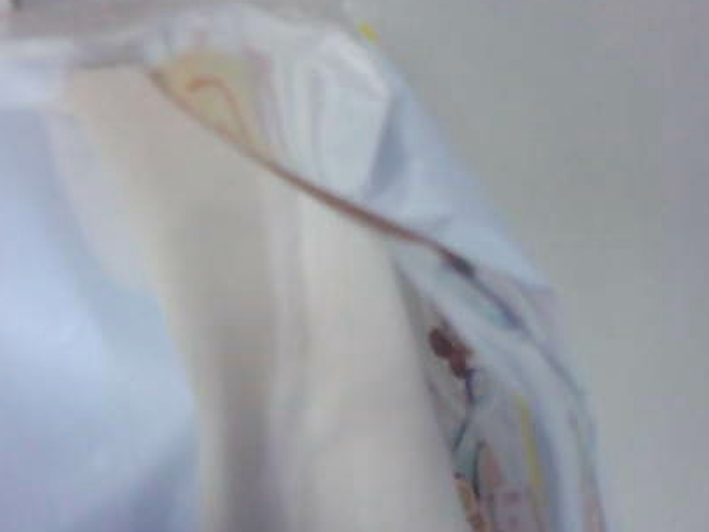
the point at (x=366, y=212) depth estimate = 15.7 centimeters
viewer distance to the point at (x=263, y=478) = 14.4 centimeters
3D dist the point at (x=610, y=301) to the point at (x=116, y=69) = 11.2 centimeters
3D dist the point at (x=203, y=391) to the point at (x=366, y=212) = 4.6 centimeters
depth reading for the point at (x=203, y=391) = 14.3 centimeters
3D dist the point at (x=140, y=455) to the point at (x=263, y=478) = 2.2 centimeters
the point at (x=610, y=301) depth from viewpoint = 17.6 centimeters
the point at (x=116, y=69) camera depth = 14.6 centimeters
